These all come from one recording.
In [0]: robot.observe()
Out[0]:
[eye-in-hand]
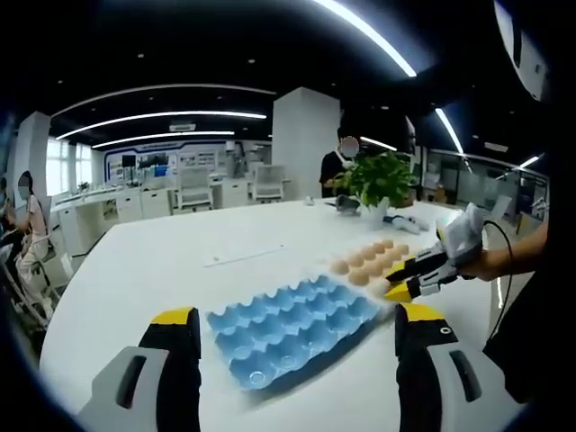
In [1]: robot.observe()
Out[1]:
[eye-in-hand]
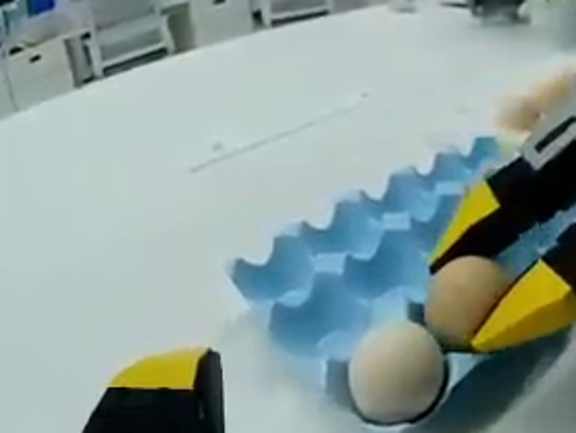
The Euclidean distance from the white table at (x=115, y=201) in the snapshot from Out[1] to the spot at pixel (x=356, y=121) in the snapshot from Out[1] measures 276 millimetres.
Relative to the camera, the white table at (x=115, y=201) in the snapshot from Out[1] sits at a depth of 427 millimetres.
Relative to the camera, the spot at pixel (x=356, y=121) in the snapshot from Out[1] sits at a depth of 481 millimetres.
